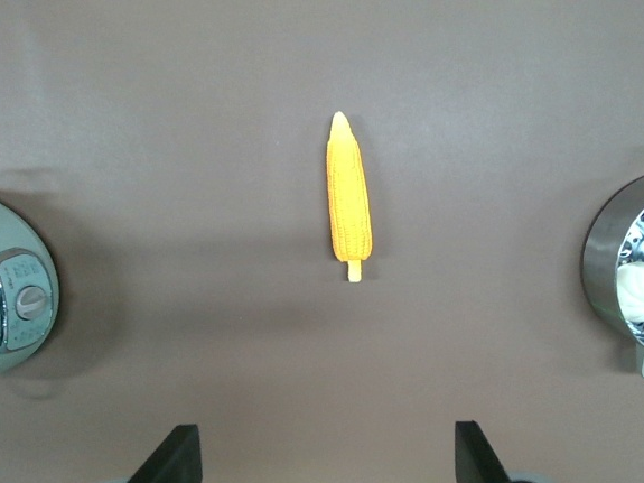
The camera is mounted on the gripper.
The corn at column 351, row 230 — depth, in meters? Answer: 0.526m
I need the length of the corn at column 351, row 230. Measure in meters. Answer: 0.211m
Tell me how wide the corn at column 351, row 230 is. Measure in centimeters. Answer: 4.6cm
